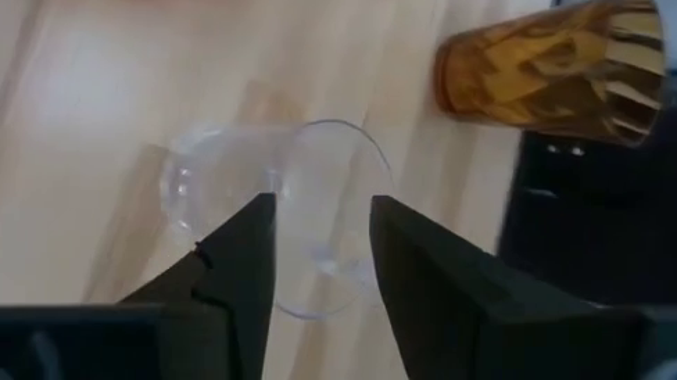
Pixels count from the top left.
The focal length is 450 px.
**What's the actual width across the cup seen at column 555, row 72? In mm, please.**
Maybe 74 mm.

